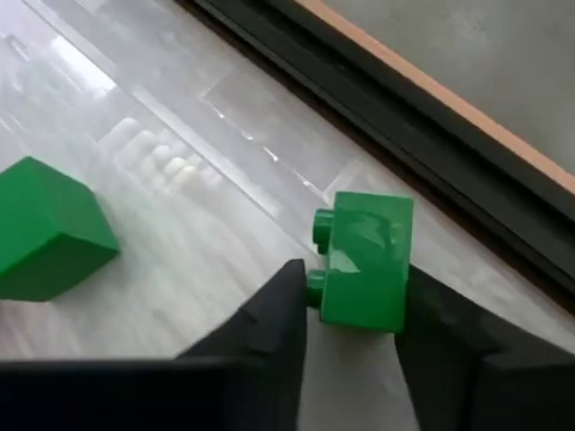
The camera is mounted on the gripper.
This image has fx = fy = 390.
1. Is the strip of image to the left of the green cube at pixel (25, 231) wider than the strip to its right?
No
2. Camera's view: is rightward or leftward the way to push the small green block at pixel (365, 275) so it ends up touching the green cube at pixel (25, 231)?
Leftward
